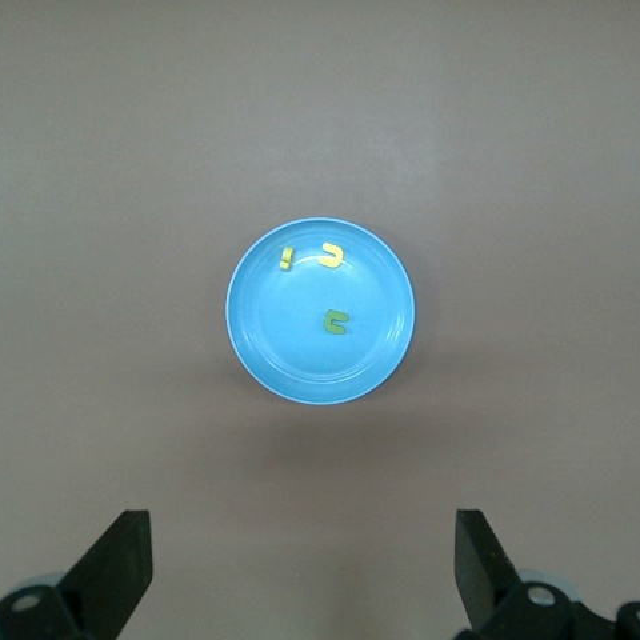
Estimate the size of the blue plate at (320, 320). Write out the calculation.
Actual size ≈ 19.7 cm
Opposite edges: (254, 377), (386, 245)
Size in the image = √((386 − 254)² + (377 − 245)²) = 187 px
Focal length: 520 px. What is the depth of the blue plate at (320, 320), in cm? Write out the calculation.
Distance = focal length × actual size ÷ size in the image = 520 × 19.7 ÷ 187 = 54.8 cm
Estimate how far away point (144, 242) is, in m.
0.56
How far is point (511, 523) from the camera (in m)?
0.60
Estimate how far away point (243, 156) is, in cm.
54.3
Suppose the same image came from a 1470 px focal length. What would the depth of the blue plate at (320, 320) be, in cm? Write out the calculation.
Distance = focal length × actual size ÷ size in the image = 1470 × 19.7 ÷ 187 = 154.9 cm
